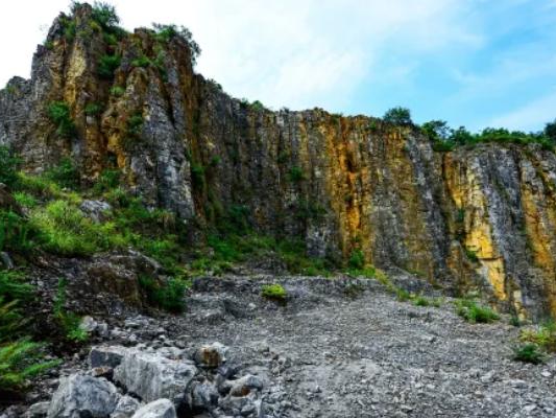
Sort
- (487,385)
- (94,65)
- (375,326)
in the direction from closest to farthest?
(487,385)
(375,326)
(94,65)

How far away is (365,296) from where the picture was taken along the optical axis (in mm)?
16776

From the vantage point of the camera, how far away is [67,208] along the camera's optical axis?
1287 cm

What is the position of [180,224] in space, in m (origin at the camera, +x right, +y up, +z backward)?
(-4.34, -0.68, -18.93)

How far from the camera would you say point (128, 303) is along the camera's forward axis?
837 centimetres

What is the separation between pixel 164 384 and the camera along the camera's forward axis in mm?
4034

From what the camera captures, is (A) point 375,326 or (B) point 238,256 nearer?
(A) point 375,326

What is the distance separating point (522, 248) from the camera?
30.2m

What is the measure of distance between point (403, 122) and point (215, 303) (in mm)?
26557

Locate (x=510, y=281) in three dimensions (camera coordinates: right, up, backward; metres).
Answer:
(15.38, -4.80, -28.38)

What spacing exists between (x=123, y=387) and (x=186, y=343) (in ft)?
9.74

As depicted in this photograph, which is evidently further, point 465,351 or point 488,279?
point 488,279

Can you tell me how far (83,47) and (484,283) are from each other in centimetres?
2790

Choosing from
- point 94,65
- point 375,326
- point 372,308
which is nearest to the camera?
point 375,326

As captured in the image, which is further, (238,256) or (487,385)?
(238,256)

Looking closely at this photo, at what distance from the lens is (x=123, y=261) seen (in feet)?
32.3

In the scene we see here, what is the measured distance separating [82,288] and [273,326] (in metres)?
4.55

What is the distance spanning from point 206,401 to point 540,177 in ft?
119

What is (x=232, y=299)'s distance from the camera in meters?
12.1

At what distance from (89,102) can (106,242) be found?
12.8 m

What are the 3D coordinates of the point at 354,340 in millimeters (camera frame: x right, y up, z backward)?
(1585, -2729, -8886)

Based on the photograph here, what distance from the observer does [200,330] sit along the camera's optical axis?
872 cm

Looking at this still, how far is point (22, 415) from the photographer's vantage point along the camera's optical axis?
3815mm
